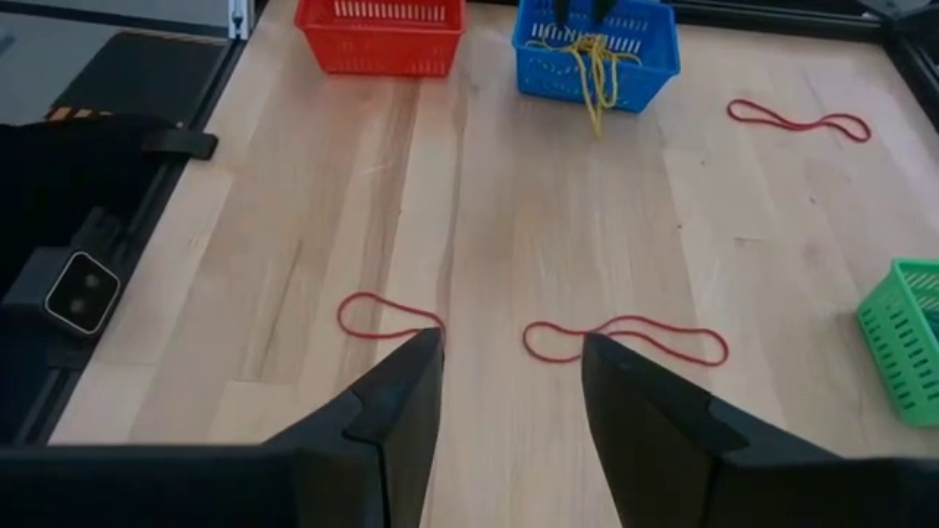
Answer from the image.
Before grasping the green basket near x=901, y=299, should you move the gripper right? yep
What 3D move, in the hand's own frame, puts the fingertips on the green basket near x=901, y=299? 278 mm to the right, 77 mm down, 196 mm forward
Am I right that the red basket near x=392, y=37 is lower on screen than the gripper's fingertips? nope
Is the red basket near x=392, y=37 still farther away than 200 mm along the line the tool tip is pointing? yep
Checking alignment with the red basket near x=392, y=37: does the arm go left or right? left
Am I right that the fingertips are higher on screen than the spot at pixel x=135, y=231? nope
